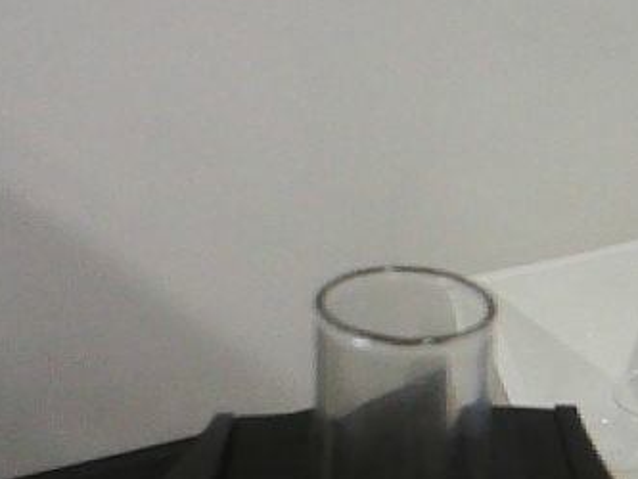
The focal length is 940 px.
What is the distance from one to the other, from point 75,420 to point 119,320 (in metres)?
0.10

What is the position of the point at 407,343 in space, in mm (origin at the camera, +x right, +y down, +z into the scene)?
(9, 10, 93)

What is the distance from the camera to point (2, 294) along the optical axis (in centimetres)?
70.6

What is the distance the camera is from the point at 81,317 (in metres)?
0.72

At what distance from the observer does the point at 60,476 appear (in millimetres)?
757

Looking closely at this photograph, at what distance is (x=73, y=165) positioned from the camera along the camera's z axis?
26.32 inches

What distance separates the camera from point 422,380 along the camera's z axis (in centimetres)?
9.1

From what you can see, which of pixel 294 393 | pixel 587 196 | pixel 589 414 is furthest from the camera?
pixel 294 393

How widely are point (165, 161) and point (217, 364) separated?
0.552 ft

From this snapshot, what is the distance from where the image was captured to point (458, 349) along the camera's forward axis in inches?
3.65

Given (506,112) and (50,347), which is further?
(50,347)

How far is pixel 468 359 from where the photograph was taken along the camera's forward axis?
0.307 feet

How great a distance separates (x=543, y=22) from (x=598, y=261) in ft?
0.55

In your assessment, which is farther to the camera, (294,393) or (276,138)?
(294,393)

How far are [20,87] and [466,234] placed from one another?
326 millimetres

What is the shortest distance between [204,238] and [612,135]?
0.30 meters

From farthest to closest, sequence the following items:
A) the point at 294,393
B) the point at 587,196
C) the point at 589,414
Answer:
the point at 294,393
the point at 587,196
the point at 589,414

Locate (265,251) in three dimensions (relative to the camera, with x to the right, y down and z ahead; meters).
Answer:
(-0.038, 0.010, 0.698)

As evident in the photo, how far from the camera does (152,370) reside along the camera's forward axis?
0.74 m

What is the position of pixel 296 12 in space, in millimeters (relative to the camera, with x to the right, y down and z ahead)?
(-14, -150, 628)

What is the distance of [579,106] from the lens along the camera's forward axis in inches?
25.83

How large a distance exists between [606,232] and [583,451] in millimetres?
620
